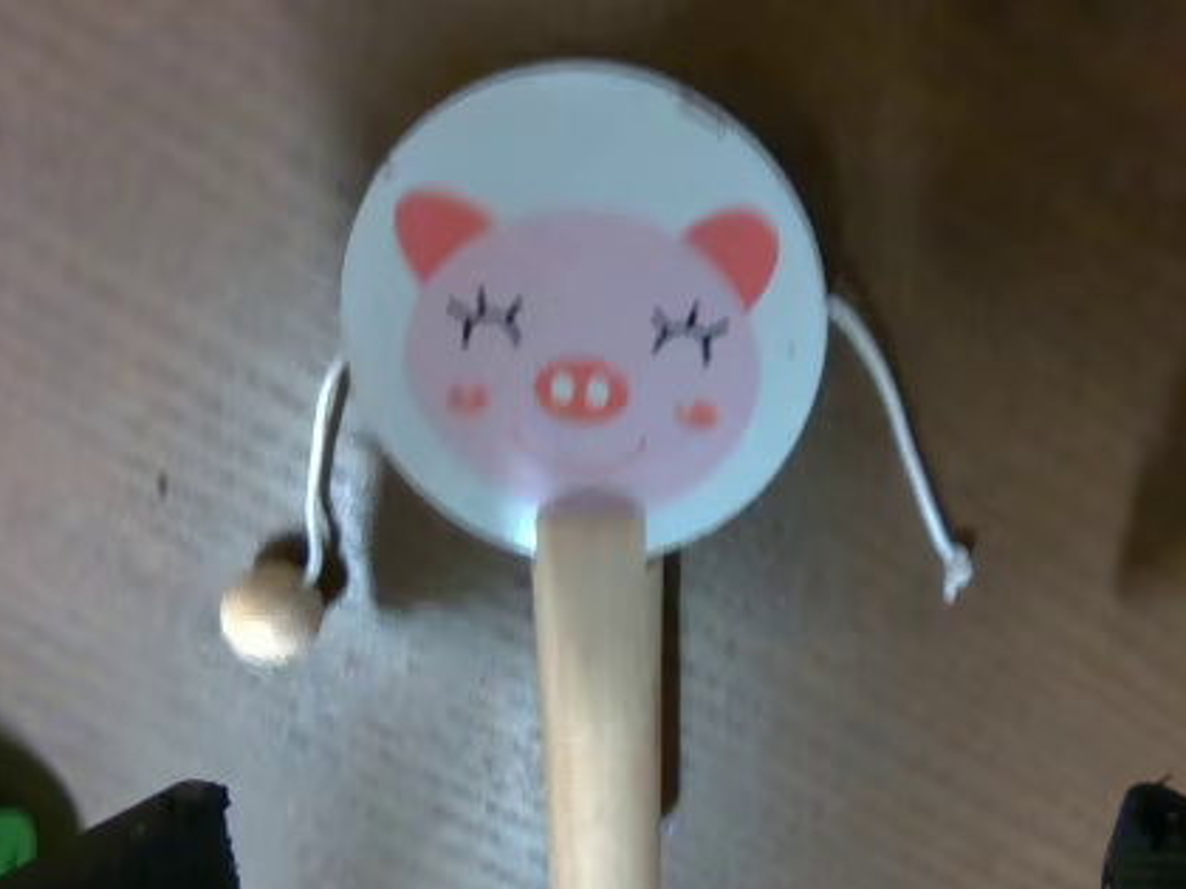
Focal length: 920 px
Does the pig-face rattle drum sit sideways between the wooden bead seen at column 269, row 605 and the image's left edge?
no
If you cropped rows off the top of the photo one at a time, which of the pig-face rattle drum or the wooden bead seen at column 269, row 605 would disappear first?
the pig-face rattle drum
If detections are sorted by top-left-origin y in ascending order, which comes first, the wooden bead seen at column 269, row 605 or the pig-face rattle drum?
the pig-face rattle drum
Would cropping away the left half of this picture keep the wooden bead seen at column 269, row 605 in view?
no
